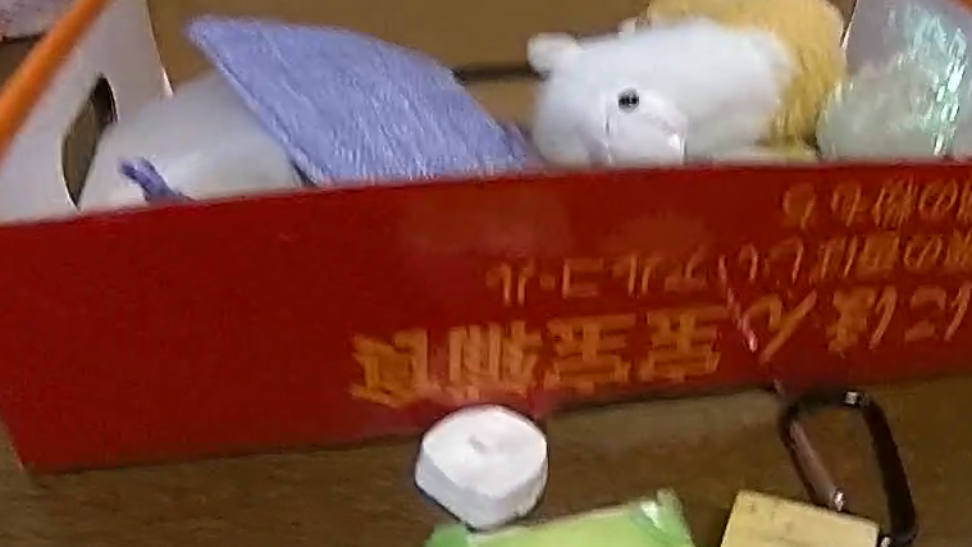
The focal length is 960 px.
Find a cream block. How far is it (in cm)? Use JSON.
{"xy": [793, 543], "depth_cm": 19.0}
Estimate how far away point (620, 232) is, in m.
0.197
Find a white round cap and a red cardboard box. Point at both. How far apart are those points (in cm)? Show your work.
White round cap: at (479, 465), depth ≈ 20.8 cm
Red cardboard box: at (589, 317), depth ≈ 21.1 cm
Offset across the image ≈ 4.0 cm
Depth offset = 21.1 - 20.8 = 0.3 cm
Distance = √(offset across the image² + depth offset²) = √(4.0² + 0.3²) = 4.0 cm
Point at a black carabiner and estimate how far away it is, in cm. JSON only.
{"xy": [853, 460], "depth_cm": 22.9}
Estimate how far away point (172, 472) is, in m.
0.212
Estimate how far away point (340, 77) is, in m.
0.258
